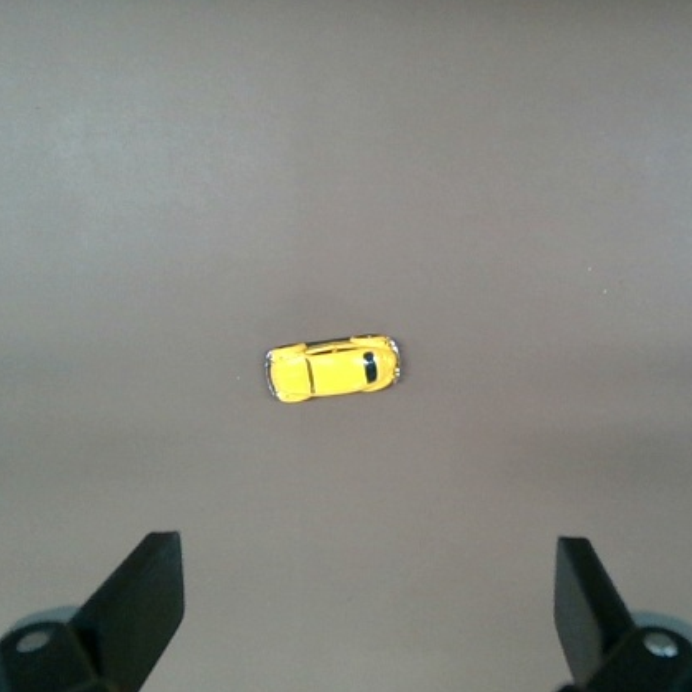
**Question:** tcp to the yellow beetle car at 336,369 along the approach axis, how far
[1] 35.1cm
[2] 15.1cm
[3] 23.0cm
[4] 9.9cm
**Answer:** [1] 35.1cm

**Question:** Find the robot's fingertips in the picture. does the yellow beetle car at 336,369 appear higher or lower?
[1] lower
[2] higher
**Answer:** [2] higher

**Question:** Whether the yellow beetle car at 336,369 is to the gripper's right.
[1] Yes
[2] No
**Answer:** [2] No

